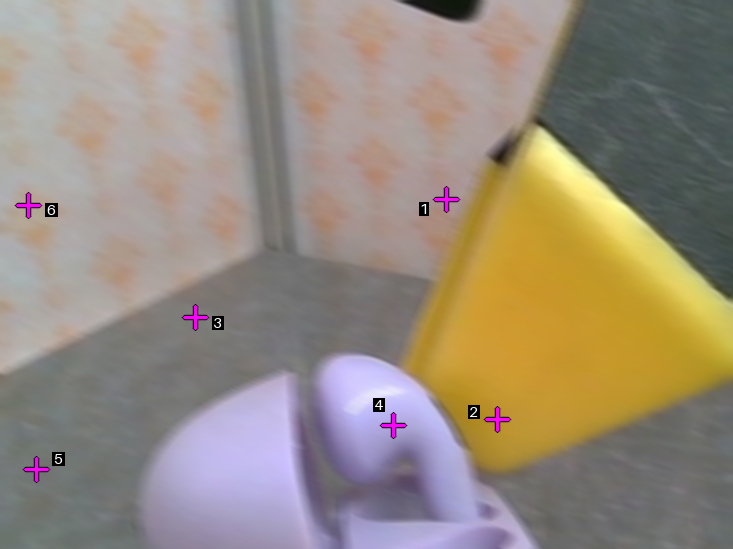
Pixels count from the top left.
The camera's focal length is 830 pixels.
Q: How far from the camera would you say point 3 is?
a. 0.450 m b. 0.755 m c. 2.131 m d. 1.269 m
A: b.
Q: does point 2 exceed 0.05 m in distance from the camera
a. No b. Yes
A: b.
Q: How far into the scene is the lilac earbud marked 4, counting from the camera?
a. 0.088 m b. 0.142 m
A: a.
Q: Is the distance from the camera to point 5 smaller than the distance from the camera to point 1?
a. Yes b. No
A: a.
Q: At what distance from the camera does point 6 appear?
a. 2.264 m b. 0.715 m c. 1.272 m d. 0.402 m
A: b.
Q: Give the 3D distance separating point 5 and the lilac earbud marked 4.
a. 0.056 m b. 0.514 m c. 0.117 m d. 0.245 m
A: b.
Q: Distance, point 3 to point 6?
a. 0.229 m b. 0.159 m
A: b.
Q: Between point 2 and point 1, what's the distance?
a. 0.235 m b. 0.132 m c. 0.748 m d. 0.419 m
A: c.
